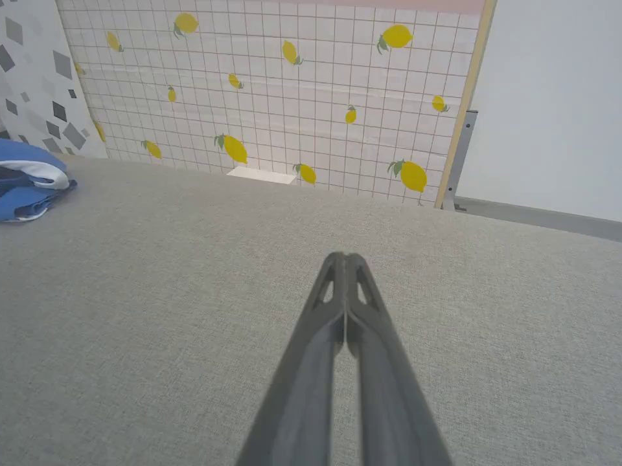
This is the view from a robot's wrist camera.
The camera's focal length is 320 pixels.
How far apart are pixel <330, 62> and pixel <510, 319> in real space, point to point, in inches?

They're about 30.8 inches apart.

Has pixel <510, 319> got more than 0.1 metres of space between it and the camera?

Yes.

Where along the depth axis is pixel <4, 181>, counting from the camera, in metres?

I'd say 0.433 metres.

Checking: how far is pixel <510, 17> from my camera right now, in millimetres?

Approximately 790 millimetres.

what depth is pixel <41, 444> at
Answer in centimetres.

21.4 centimetres, roughly.

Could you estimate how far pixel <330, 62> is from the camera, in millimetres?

I'd say 838 millimetres.

